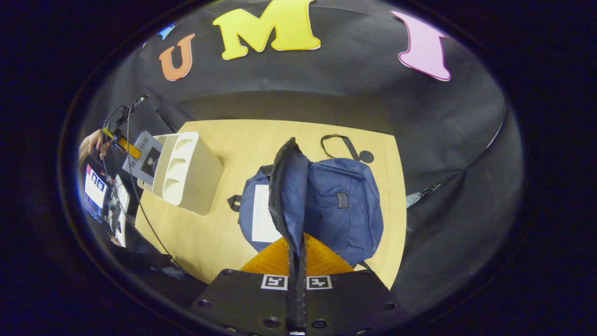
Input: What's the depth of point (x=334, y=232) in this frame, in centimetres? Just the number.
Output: 37.4
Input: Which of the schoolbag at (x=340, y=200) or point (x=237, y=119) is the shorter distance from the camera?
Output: schoolbag at (x=340, y=200)
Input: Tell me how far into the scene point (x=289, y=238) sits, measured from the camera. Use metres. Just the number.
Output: 0.115
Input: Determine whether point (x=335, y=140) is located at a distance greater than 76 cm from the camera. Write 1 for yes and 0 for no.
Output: 0
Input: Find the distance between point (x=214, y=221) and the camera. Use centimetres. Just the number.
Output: 45.2
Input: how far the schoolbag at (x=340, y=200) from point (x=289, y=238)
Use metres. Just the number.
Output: 0.325
